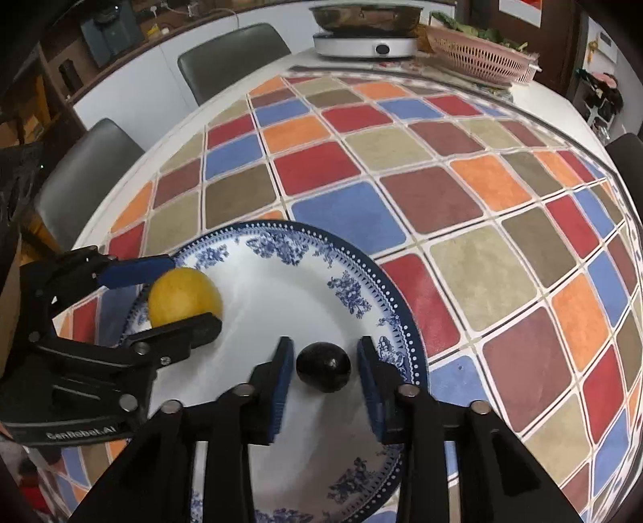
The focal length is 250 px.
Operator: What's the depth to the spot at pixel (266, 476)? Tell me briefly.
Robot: Close to 4in.
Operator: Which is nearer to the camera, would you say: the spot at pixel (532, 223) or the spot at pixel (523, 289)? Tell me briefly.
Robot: The spot at pixel (523, 289) is closest.
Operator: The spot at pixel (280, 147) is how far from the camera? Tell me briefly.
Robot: It's about 9in away.
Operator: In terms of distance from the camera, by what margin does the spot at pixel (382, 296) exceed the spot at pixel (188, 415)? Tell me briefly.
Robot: Roughly 3in.
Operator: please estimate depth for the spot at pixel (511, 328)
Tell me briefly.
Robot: Looks like 5in.
